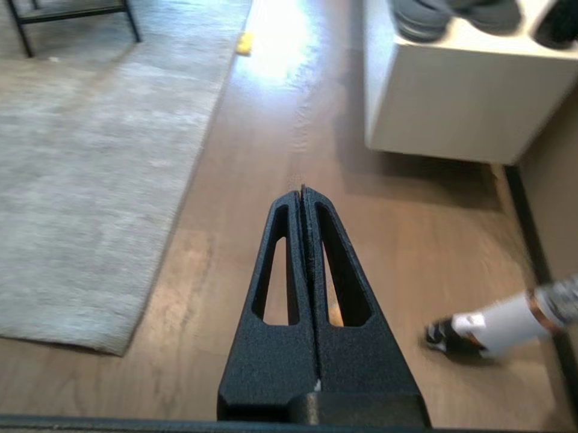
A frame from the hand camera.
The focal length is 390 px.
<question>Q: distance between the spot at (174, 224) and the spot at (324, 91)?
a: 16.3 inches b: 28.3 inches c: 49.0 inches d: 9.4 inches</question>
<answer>b: 28.3 inches</answer>
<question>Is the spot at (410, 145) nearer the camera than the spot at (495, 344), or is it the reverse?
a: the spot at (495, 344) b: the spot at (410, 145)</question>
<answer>a: the spot at (495, 344)</answer>
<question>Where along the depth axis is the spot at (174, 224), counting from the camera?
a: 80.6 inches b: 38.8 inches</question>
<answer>b: 38.8 inches</answer>
